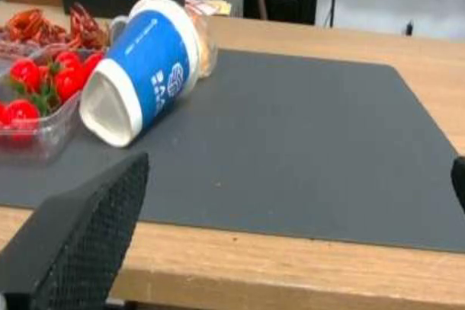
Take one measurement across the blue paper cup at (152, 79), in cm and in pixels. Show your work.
Physical size ≈ 7.2 cm
Opposite edges: (108, 52), (178, 96)
Size in pixels = √((178 - 108)² + (96 - 52)²) = 83 px
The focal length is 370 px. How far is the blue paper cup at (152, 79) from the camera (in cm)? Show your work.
Distance from the camera = focal length · physical size / size in pixels = 370 · 7.2 / 83 = 32.1 cm
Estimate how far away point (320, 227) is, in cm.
24.3
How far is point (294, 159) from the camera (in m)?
0.311
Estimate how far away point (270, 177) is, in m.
0.287
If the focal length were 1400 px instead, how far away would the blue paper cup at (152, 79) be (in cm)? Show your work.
Distance from the camera = focal length · physical size / size in pixels = 1400 · 7.2 / 83 = 121.4 cm
